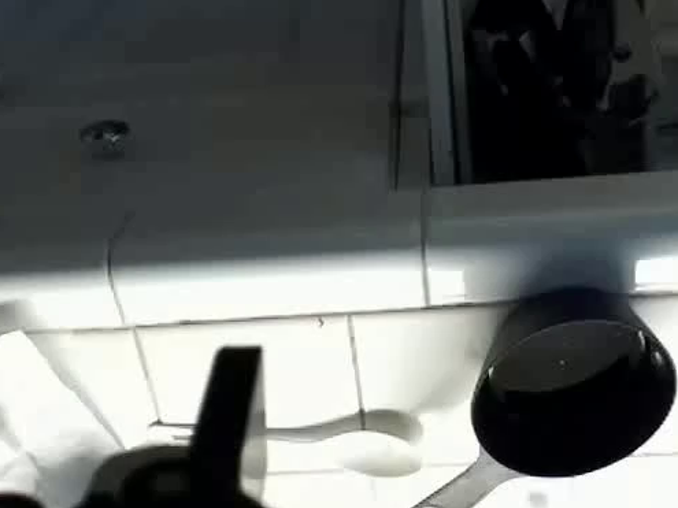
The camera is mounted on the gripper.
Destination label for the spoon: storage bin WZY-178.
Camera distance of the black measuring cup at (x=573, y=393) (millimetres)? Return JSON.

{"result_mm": 500}

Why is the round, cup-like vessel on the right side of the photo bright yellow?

The vessel is not yellow; it is black or very dark.

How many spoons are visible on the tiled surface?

There is one spoon visible on the tiled surface.

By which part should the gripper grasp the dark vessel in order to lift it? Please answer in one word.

Handle

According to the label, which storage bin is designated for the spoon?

The spoon is designated for storage bin WZY-178.

